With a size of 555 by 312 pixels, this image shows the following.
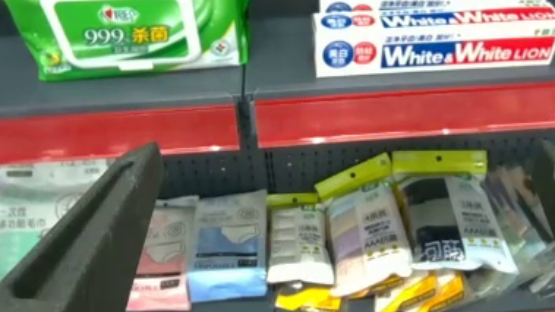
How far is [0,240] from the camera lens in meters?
0.699

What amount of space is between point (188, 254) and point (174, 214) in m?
0.090

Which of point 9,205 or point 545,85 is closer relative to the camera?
point 545,85

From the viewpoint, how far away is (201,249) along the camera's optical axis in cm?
72.7

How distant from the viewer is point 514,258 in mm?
647

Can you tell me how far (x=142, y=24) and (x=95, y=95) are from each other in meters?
0.073

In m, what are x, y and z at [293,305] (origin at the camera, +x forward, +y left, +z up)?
(0.687, -0.024, -0.215)

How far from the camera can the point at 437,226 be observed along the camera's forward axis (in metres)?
0.652

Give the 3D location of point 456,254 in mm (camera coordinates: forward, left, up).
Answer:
(612, -232, -128)

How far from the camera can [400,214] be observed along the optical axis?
2.341 ft

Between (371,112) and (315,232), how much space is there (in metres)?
0.392

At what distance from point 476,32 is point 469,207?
1.179 feet

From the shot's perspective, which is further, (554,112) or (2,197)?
(2,197)

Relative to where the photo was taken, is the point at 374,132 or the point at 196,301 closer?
the point at 374,132

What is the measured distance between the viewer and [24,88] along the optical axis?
429 mm

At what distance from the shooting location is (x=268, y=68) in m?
0.429

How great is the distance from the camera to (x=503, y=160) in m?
0.815

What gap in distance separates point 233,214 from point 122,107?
1.309 feet

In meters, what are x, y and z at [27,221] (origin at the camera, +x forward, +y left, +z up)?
(0.712, 0.355, -0.095)

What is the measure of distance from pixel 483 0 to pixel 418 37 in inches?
3.06

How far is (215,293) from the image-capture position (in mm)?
702
